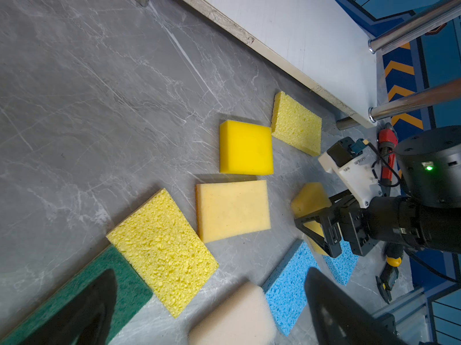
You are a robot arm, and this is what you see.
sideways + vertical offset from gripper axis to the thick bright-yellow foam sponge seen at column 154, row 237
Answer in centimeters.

Left 6.5 cm and down 7.4 cm

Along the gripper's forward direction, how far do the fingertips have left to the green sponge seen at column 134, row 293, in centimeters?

About 6.2 cm

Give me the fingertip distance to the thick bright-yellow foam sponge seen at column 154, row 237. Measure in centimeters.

About 14.0 cm

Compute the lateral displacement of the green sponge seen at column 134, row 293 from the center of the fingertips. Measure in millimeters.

Left 80 mm

